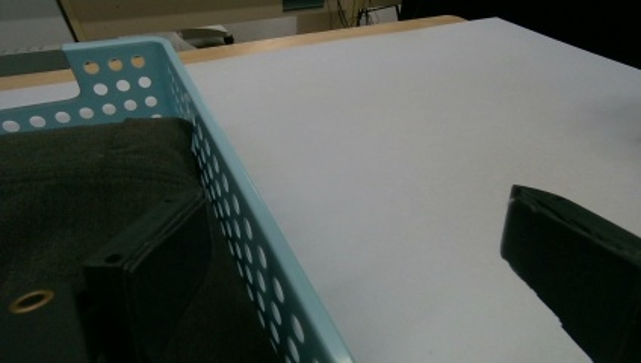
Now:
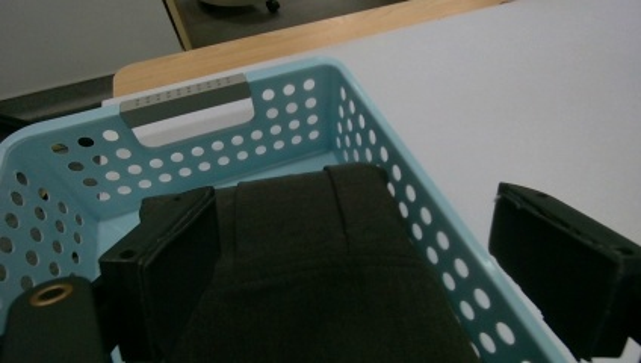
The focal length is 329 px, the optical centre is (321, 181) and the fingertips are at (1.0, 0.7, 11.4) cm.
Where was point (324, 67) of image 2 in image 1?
[151, 44]
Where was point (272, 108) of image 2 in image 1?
[100, 84]
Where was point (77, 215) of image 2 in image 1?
out of view
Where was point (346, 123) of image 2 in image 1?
[178, 103]
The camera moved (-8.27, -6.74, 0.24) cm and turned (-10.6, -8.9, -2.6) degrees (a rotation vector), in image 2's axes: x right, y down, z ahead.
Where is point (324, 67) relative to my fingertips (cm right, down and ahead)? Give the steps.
Same point in image 1: (151, 44)
Lens distortion: small
Without the rotation = (151, 44) rotated by (10.6, 8.9, 2.6) degrees = (206, -29)
Parallax in x = 206 - 324 = -118 px
Pixels from centre = 206 - 321 = -115 px
Depth = (focal length * move right - pixels from centre * move ahead) / parallax = (329 * (-8.27) - (-115) * 0.24) / (-118) = (-2720.83 - (-27.6)) / (-118) = -2693.23 / (-118) = 22.8 cm
Right of the camera = (x - centre x) * depth / focal length = (324 - 321) * 22.8 / 329 = 0.2 cm
Down from the camera = (y - centre y) * depth / focal length = (67 - 181) * 22.8 / 329 = -7.9 cm
Offset = (right, down, depth) - fingertips = (0.2, -7.9, 22.8) - (1.0, 0.7, 11.4) = (-0.8, -8.6, 11.4) cm
Is that point where the fingertips would close? no
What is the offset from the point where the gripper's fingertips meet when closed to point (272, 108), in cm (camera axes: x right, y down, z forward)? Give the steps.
Same point in image 1: (100, 84)
Lens distortion: small
Without the rotation = (100, 84) rotated by (10.6, 8.9, 2.6) degrees = (160, 16)
Parallax in x = 160 - 272 = -112 px
Pixels from centre = 160 - 321 = -161 px
Depth = (focal length * move right - pixels from centre * move ahead) / parallax = (329 * (-8.27) - (-161) * 0.24) / (-112) = (-2720.83 - (-38.64)) / (-112) = -2682.19 / (-112) = 23.9 cm
Right of the camera = (x - centre x) * depth / focal length = (272 - 321) * 23.9 / 329 = -3.6 cm
Down from the camera = (y - centre y) * depth / focal length = (108 - 181) * 23.9 / 329 = -5.3 cm
Offset = (right, down, depth) - fingertips = (-3.6, -5.3, 23.9) - (1.0, 0.7, 11.4) = (-4.6, -6.0, 12.5) cm
Is that point where the fingertips would close? no
